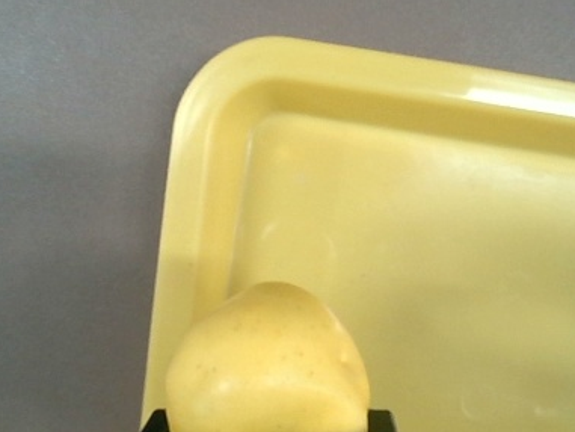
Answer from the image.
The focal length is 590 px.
<question>Quick one: the surface at (524, 302) or the surface at (284, 366), which is farther out from the camera?</question>
<answer>the surface at (524, 302)</answer>
<question>Quick one: the potato near (267, 405) or the surface at (6, 230), which is farther out from the camera?</question>
<answer>the surface at (6, 230)</answer>
<question>Quick one: the surface at (221, 351) or the surface at (489, 337), which is farther out from the camera?</question>
<answer>the surface at (489, 337)</answer>
<question>From the viewpoint of this shot, is the surface at (492, 243) under 7 inches away?</question>
<answer>no</answer>
<question>Give me the range from the camera to the surface at (109, 120).</question>
<answer>9.5 inches</answer>
<question>distance from the surface at (492, 243) to the potato near (267, 405)?</question>
<answer>5.8 inches</answer>
